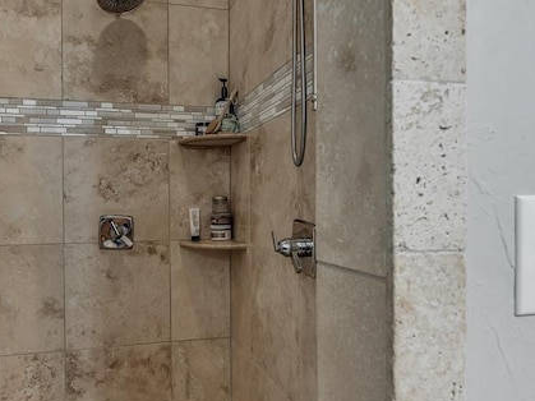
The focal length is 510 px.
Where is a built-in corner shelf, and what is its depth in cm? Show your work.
Position in the image: (213, 245)
Edge pixels: (179, 244), (247, 247)
Span in the image = sqrt((247 - 179)^2 + (247 - 244)^2) = 68 px
True span ≈ 26.1 cm
Depth = focal length * true span / span in the image = 510 * 26.1 / 68 = 195.8 cm
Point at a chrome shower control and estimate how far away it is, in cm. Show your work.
Position in the image: (299, 247)
Edge pixels: (294, 221), (310, 276)
Span in the image = sqrt((310 - 294)^2 + (276 - 221)^2) = 57 px
True span ≈ 16.2 cm
Depth = focal length * true span / span in the image = 510 * 16.2 / 57 = 144.9 cm
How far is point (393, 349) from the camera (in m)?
0.786
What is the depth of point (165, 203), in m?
2.139
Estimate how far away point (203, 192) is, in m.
2.174
